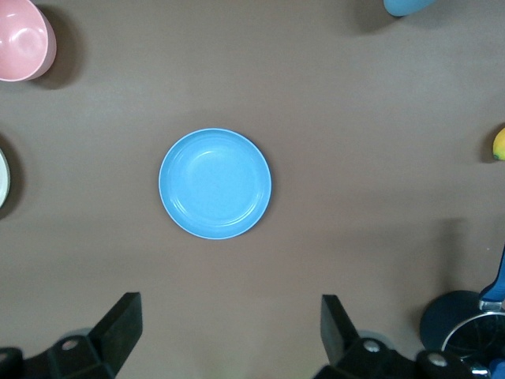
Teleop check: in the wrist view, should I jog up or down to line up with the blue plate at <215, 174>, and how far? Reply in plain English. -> Just 4.4 cm up.
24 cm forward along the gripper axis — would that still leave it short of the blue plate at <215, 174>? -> yep
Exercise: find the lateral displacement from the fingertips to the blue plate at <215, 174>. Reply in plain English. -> 5.7 cm to the left.
